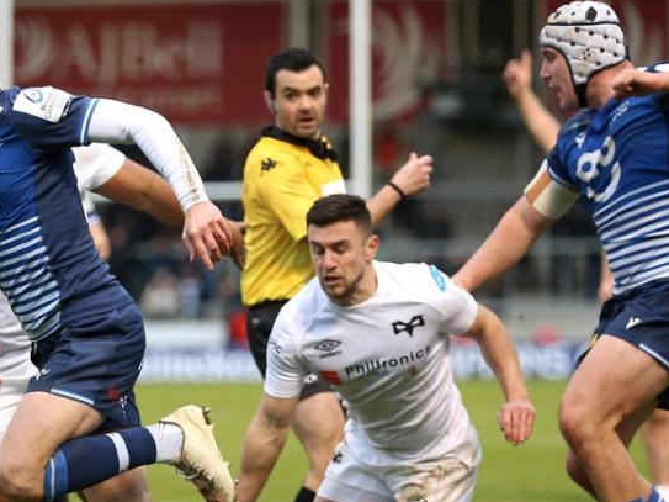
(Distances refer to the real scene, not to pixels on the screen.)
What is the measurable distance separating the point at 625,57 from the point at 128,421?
237 cm

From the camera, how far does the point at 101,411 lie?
6.30 meters

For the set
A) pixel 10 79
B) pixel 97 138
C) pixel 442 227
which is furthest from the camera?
pixel 442 227

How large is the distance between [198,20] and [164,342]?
8328 mm

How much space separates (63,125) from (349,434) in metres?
1.83

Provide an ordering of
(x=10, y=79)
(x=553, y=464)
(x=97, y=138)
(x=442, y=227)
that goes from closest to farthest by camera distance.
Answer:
(x=97, y=138) → (x=553, y=464) → (x=10, y=79) → (x=442, y=227)

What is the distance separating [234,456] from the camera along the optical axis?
53.4ft

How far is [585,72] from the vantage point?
7.15 m

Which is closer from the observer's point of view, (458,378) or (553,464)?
(553,464)

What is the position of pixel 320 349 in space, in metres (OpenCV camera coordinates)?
(-0.05, 0.36, 6.79)

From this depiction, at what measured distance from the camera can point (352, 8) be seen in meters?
26.0

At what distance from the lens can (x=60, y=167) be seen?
648 cm

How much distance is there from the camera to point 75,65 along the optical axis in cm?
3590

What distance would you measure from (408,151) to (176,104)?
448cm

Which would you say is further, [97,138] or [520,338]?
[520,338]

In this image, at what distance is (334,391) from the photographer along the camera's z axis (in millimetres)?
7820

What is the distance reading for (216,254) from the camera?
19.7 feet

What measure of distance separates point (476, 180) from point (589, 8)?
3009 cm

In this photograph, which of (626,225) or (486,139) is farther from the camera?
(486,139)

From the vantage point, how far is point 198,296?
104 feet

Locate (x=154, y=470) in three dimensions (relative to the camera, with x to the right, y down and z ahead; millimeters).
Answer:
(-1561, 1903, 16196)

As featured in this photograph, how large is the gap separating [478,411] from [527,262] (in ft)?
36.7

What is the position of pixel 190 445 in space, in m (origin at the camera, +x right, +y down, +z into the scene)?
(-0.49, 0.66, 6.32)
